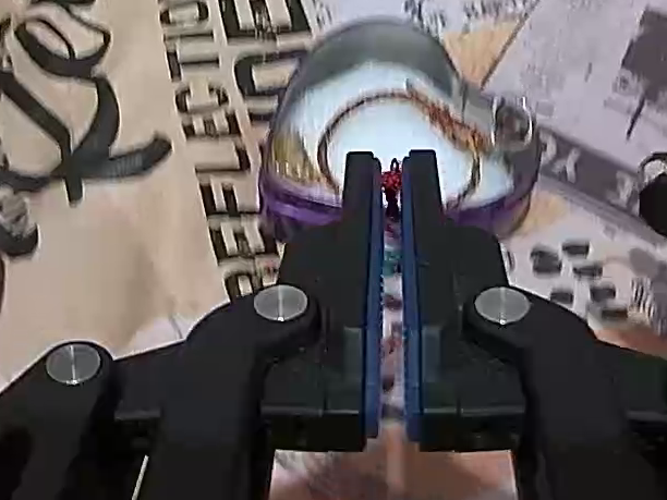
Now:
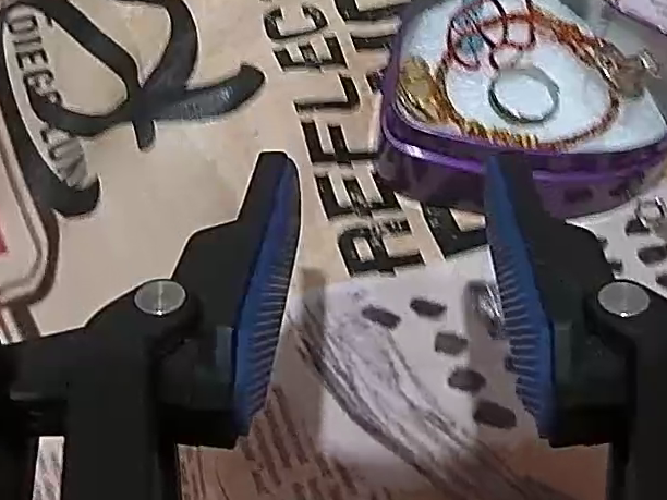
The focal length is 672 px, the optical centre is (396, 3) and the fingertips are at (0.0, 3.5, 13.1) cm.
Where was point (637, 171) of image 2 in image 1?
[483, 225]
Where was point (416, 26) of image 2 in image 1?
[297, 104]
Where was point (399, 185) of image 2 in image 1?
[278, 237]
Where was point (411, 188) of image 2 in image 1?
[288, 240]
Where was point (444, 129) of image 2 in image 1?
[315, 191]
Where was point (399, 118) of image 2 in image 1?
[274, 182]
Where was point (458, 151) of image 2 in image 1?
[329, 210]
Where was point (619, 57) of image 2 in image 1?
[472, 128]
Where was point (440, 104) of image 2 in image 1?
[313, 170]
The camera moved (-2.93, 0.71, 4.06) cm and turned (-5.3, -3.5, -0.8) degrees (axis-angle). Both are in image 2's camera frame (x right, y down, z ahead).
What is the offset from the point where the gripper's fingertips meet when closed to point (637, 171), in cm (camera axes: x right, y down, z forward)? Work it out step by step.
Same point in image 1: (483, 225)
Lens distortion: too large to triangulate
Depth ≈ 17.9 cm
Right of the camera ≈ 6.9 cm
Down from the camera ≈ 4.8 cm
Offset = (right, down, depth) − fingertips = (6.9, 4.8, 17.9) − (0.0, 3.5, 13.1) = (6.9, 1.3, 4.8) cm
Between the fingers? no
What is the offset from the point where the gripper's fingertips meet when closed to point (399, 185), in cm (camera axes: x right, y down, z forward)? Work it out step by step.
Same point in image 1: (278, 237)
Lens distortion: too large to triangulate
Depth ≈ 19.0 cm
Right of the camera ≈ 0.1 cm
Down from the camera ≈ 5.3 cm
Offset = (right, down, depth) − fingertips = (0.1, 5.3, 19.0) − (0.0, 3.5, 13.1) = (0.1, 1.8, 5.9) cm
Between the fingers? no
